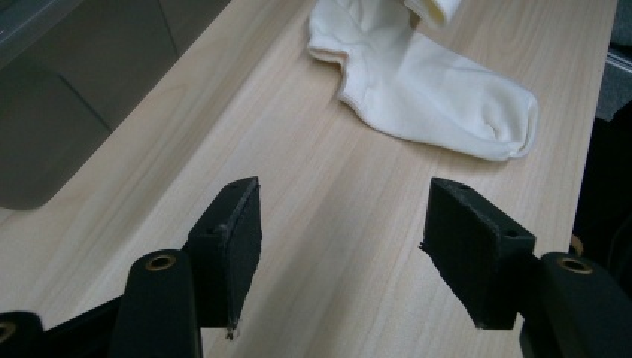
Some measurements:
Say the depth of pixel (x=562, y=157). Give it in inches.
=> 7.8
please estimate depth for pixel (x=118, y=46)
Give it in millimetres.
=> 148
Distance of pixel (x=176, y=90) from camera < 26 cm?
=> Yes.
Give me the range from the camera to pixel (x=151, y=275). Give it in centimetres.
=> 6.3
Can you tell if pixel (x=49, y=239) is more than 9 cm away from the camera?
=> Yes.
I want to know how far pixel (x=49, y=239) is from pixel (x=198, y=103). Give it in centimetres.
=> 10.0
